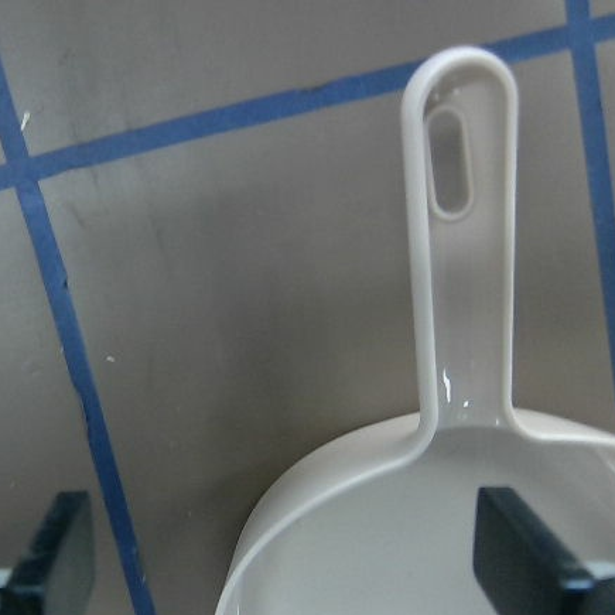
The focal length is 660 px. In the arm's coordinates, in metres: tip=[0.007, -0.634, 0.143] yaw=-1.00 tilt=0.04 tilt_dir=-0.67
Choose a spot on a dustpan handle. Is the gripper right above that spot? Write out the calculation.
Dustpan handle: pixel (458, 109)
Spot straight below the gripper: (257, 364)
Error right in the picture ≈ 0.085 m
Error up in the picture ≈ 0.107 m
Picture right, in the arm's axes = (cos(yaw), sin(yaw)) = (cos(-1.00), sin(-1.00)) = (0.540, -0.841)
Picture up, in the arm's axes = (-sin(yaw), cos(yaw)) = (0.841, 0.540)
Move = error right · picture right + error up · picture up = 0.085 · (0.540, -0.841) + 0.107 · (0.841, 0.540) = (0.136, -0.014) m
Target = tip + move = (0.007, -0.634) + (0.136, -0.014) = (0.143, -0.648) m
Length of the move = √(0.136² + (-0.014)²) = 0.137 m
Lined up (within 0.02 m)? 0.137 ≥ 0.02, so no
